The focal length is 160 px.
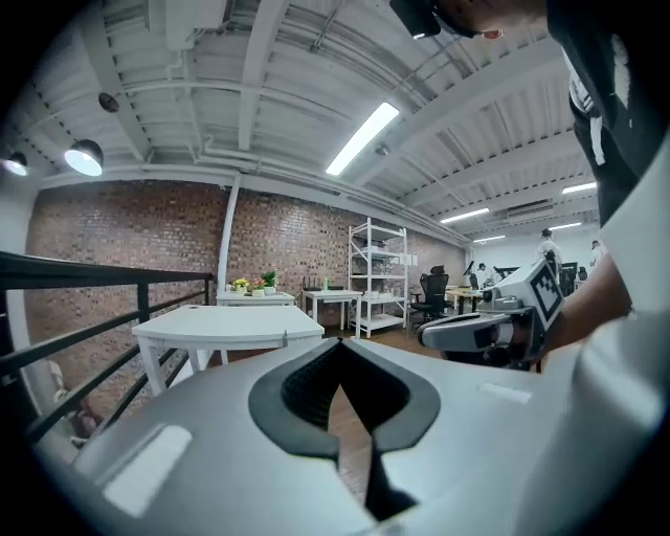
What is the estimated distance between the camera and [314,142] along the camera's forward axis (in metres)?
1.900

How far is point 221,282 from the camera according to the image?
1724 mm

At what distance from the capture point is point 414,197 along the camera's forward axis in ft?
9.763

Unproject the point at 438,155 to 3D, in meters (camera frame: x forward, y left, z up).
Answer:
(1.931, -1.594, 1.735)

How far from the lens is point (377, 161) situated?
2.182m

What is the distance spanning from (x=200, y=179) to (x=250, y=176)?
765 millimetres

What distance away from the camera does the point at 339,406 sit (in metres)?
0.788

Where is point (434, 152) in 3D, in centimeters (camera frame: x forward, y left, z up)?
(188.6, -151.0, 174.5)

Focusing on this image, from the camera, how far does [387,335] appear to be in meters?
2.192

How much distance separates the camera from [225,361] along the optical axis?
43.61 inches

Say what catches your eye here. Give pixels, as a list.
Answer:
- red brick wall [127, 236]
- white rectangular table [225, 324]

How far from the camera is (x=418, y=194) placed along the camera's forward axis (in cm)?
291.9

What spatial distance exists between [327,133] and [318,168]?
71.7cm
